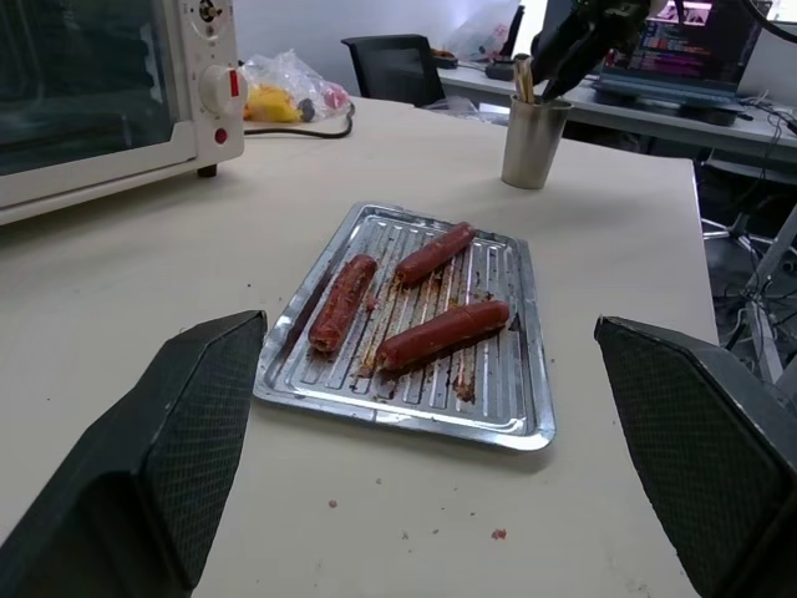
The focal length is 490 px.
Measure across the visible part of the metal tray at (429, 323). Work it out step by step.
True size ~ 14.4 cm
Edges: (292, 296), (541, 346)
Apparent size = sqrt((541 - 292)**2 + (346 - 296)**2) = 254 px
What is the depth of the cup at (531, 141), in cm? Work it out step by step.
True size ~ 5.3 cm
Edges: (507, 138), (557, 146)
Apparent size = sqrt((557 - 507)**2 + (146 - 138)**2) = 51 px
Distance = focal length * true size / apparent size = 490 * 5.3 / 51 = 50.9 cm
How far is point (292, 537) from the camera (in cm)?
17.0
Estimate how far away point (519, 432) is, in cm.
21.7
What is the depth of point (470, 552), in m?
0.173
